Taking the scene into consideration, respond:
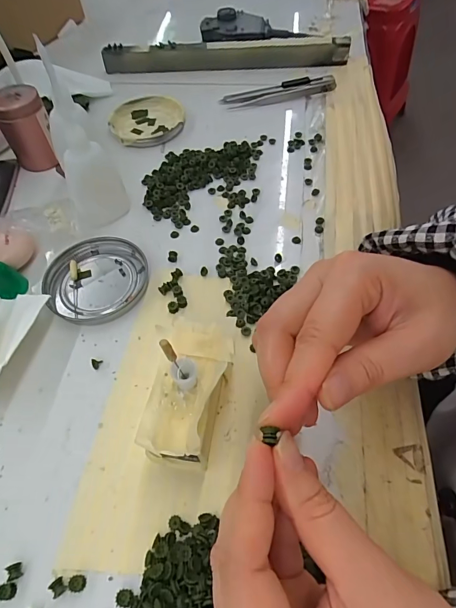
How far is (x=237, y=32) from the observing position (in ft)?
1.587

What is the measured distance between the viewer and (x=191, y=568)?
194mm

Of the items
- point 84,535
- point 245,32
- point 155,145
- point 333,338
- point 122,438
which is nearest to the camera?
point 333,338

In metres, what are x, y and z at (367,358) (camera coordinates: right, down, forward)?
(0.060, 0.024, 0.170)

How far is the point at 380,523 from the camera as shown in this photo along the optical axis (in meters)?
0.209

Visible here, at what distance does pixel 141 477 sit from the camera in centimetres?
22.9

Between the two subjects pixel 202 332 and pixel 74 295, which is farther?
pixel 74 295

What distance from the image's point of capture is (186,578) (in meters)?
0.192

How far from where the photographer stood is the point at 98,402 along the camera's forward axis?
25.7cm

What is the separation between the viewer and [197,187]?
0.367 meters

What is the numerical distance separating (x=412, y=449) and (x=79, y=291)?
0.255 m

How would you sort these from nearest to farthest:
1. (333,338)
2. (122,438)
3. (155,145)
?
(333,338) < (122,438) < (155,145)

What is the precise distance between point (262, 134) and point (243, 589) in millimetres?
387

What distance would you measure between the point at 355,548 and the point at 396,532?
8.9 centimetres

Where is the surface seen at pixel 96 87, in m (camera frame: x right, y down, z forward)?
(-0.156, -0.256, 0.468)

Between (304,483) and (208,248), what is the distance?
21.5cm

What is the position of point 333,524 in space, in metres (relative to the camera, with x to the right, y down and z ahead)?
(0.038, 0.079, 0.141)

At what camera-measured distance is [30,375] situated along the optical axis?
268 mm

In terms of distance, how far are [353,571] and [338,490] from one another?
9.0 centimetres

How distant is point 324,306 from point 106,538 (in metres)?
0.170

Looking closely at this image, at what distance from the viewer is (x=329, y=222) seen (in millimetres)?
331

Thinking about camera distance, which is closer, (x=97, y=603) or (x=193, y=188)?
(x=97, y=603)

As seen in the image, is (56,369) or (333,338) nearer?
(333,338)
